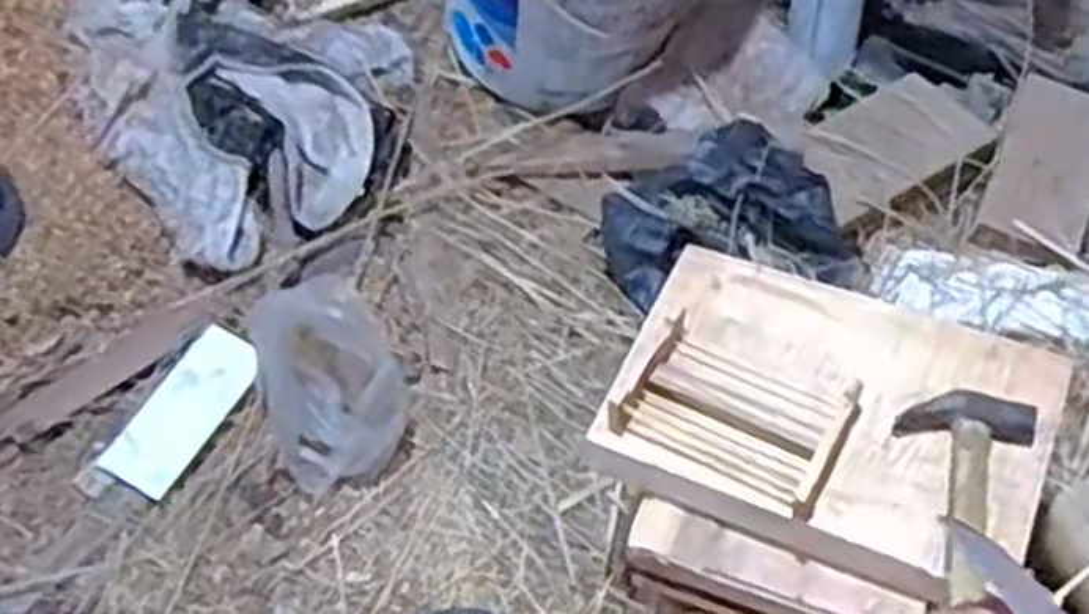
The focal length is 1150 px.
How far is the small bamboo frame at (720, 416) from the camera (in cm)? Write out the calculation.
Edge pixels: (645, 364), (838, 455)
True size ≈ 15.0 cm
Size in pixels = √((838 - 645)² + (455 - 364)²) = 213 px
Depth = focal length · true size / size in pixels = 1150 · 15.0 / 213 = 81.0 cm
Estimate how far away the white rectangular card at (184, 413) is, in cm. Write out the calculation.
Edge pixels: (243, 339), (123, 483)
True size ≈ 16.8 cm
Size in pixels = √((243 - 123)² + (483 - 339)²) = 187 px
Depth = focal length · true size / size in pixels = 1150 · 16.8 / 187 = 103.3 cm
